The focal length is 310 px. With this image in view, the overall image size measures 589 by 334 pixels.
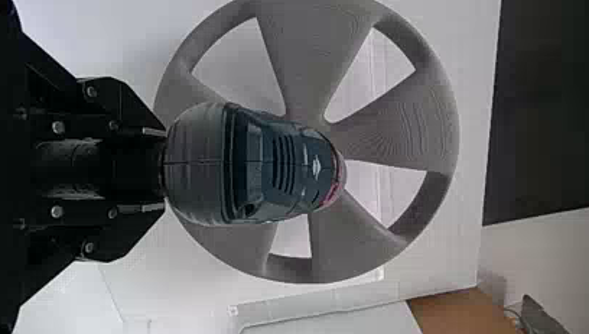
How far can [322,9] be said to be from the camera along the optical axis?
0.807 feet

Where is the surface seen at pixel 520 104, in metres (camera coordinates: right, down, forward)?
(0.771, -0.212, 1.067)

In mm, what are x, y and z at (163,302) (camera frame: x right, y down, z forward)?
(-190, 197, 447)

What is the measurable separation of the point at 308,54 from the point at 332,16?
0.034m

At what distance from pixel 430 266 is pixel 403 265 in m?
0.116

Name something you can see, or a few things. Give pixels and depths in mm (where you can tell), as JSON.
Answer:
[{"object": "drill", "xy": [285, 167]}, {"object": "spoked wheel", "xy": [403, 129], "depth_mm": 279}]

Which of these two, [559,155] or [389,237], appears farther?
[559,155]

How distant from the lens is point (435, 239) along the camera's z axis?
1.162m

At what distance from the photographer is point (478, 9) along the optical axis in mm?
921

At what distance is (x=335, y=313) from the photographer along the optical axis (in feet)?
3.982

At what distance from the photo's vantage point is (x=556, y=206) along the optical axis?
4.096ft

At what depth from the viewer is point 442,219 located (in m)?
1.138

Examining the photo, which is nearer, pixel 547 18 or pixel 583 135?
pixel 547 18

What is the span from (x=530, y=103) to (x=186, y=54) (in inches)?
47.75

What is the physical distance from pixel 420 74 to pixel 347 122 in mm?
74

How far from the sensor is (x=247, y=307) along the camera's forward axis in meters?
1.161

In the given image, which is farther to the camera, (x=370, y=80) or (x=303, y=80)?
(x=370, y=80)

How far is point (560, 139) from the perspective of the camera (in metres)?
1.142
